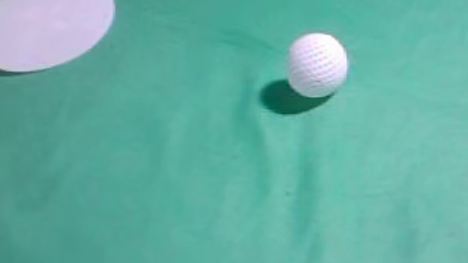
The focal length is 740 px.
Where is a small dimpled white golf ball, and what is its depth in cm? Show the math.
Position in the image: (318, 58)
Edges: (318, 34), (318, 98)
Size in the image = 98 - 34 = 64 px
Physical size ≈ 4.1 cm
Depth = focal length × physical size / size in the image = 740 × 4.1 / 64 = 47.4 cm
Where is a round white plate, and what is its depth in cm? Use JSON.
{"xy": [47, 22], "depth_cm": 64.7}
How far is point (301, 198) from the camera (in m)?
0.44
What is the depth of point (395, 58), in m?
0.52
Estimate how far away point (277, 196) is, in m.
0.45
